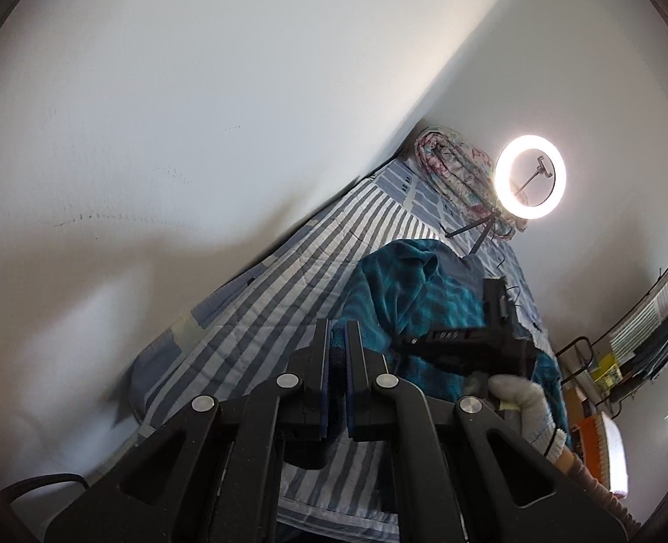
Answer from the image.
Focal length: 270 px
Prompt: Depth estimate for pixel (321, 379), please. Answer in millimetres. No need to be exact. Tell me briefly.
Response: Approximately 81mm.

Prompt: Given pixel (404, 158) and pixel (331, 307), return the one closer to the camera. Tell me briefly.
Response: Pixel (331, 307) is nearer the lens.

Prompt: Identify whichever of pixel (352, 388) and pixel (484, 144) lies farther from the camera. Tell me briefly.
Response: The more distant is pixel (484, 144).

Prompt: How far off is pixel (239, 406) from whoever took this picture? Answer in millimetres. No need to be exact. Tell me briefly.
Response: Maybe 69mm.

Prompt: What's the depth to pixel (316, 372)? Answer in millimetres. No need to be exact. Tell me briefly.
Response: 84mm.

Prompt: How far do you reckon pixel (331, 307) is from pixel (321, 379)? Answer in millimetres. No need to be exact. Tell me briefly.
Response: That's roughly 245mm.

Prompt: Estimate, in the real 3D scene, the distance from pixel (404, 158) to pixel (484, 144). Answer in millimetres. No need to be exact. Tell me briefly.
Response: My estimate is 585mm.

